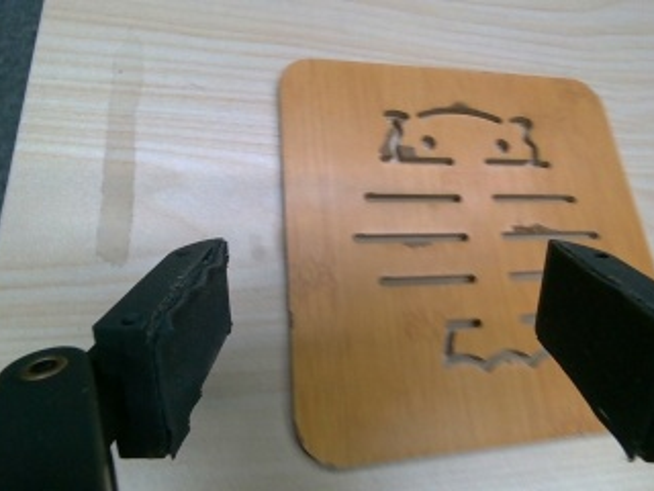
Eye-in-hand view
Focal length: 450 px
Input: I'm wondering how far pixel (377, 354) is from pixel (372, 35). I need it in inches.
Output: ~5.0 inches
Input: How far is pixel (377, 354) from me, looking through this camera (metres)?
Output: ~0.138 metres
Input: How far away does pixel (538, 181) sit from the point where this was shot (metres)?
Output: ~0.171 metres
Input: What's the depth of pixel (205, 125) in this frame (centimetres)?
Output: ~15.5 centimetres
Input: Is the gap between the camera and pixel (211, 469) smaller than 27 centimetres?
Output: yes
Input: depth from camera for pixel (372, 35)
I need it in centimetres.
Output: ~18.1 centimetres
